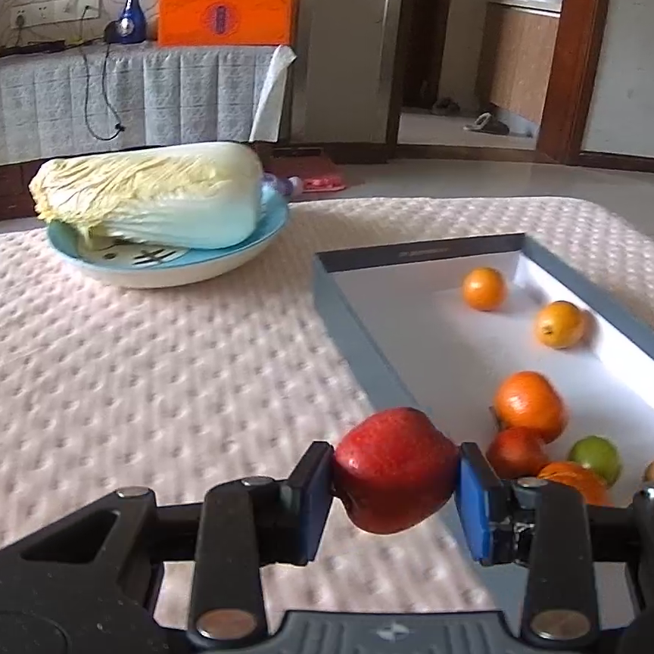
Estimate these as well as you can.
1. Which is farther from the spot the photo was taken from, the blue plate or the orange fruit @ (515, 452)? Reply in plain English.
That would be the blue plate.
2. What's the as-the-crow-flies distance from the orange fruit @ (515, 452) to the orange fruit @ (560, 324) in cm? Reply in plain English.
Approximately 13.3 cm.
